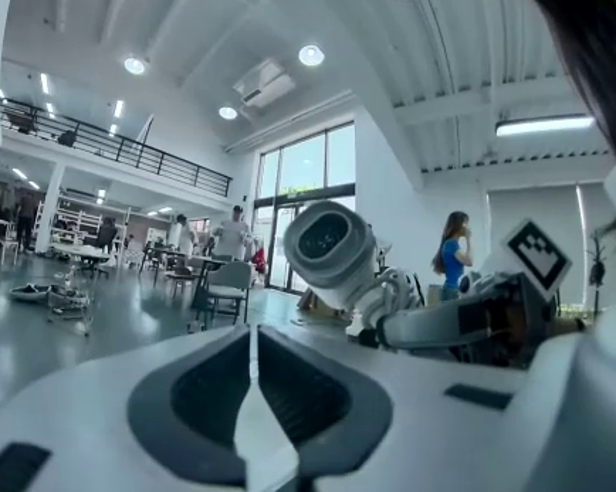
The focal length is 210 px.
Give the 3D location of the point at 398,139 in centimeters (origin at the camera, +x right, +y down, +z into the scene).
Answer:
(107.1, -116.8, 227.0)

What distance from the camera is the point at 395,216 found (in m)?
3.829

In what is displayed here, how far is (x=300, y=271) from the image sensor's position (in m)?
0.158

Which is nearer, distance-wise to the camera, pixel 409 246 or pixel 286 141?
pixel 409 246

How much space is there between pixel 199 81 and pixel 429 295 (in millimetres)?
7227

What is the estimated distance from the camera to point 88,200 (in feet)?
14.113

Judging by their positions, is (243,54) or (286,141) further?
(286,141)

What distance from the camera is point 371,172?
410.3 centimetres

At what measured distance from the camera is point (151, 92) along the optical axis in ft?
13.332

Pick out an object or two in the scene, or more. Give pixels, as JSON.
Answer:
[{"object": "dryer", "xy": [331, 253]}]

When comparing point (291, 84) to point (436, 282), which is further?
point (291, 84)

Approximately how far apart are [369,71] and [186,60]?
17.442 ft

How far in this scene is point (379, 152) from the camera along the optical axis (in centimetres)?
402.2

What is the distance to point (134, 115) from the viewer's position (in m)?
4.399

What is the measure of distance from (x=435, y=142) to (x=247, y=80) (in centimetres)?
422.8

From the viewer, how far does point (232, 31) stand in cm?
303.4

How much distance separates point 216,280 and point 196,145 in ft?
18.938

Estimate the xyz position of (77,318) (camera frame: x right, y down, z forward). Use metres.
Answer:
(-1.958, 0.737, 1.181)
